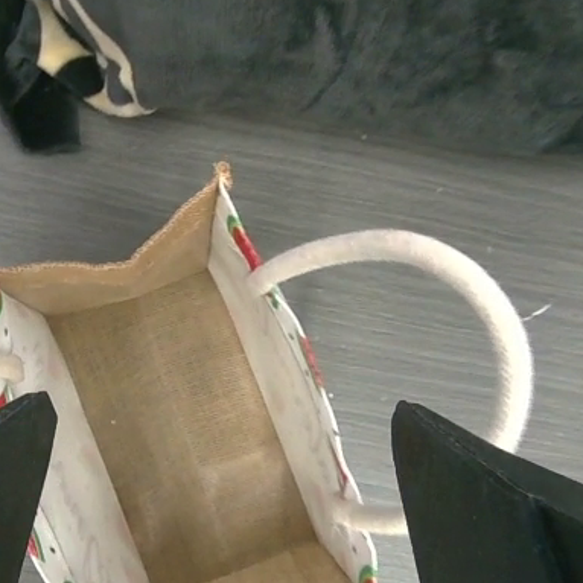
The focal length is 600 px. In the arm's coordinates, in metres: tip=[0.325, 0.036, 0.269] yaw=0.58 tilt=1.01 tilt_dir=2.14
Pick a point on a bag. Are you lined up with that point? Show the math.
Bag: at (204, 518)
Where the gripper would land, going straight down: (211, 413)
Gap right in the picture ≈ -0.004 m
Gap up in the picture ≈ -0.069 m
Picture right, in the arm's axes = (cos(yaw), sin(yaw)) = (cos(0.58), sin(0.58)) = (0.836, 0.548)
Picture up, in the arm's axes = (-sin(yaw), cos(yaw)) = (-0.548, 0.836)
Move = gap right × picture right + gap up × picture up = -0.004 × (0.836, 0.548) + (-0.069) × (-0.548, 0.836) = (0.034, -0.060) m
New position = tip + move = (0.325, 0.036) + (0.034, -0.060) = (0.359, -0.024) m
Distance to move = √(0.034² + (-0.060)²) = 0.069 m
Lined up (within 0.02 m)? 0.069 ≥ 0.02, so no
